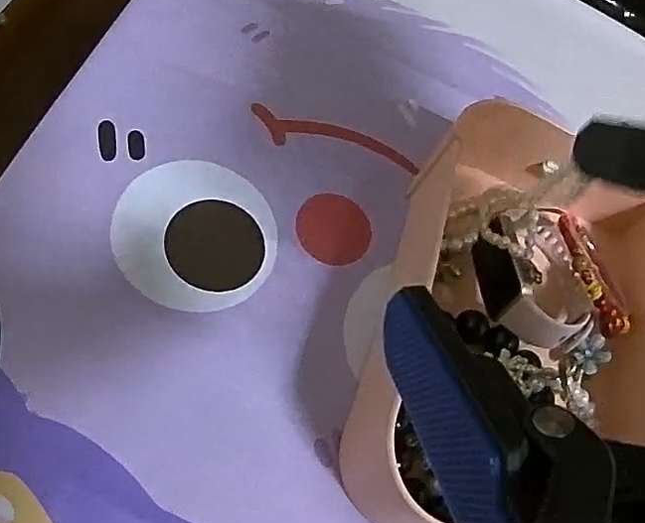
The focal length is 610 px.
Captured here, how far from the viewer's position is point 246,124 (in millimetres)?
269

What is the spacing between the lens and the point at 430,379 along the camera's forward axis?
0.338 ft

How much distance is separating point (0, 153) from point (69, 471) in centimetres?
89.2

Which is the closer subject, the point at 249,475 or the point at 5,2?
the point at 249,475

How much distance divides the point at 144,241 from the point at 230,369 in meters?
0.06

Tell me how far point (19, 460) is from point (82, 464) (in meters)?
0.02

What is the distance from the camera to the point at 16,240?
0.21 meters

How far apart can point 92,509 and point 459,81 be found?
27.3 cm

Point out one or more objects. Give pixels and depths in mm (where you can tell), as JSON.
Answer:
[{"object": "tabletop", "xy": [189, 80], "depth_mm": 270}, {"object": "pearl necklace", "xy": [492, 204]}, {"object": "watch", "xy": [527, 289], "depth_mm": 235}, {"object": "pink jewelry box", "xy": [447, 160], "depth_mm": 236}]

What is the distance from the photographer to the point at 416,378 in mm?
109

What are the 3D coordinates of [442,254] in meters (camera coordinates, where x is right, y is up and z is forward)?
(0.050, 0.002, 0.254)

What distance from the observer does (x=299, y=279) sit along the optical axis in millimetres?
246

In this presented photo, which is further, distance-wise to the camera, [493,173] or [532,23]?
[532,23]

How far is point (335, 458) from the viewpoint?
0.722 ft

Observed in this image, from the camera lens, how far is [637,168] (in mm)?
155

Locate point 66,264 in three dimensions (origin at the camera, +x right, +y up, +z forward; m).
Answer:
(-0.096, -0.003, 0.217)

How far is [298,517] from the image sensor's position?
0.21m

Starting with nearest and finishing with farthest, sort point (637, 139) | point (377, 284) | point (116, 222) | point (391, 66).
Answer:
1. point (637, 139)
2. point (116, 222)
3. point (377, 284)
4. point (391, 66)
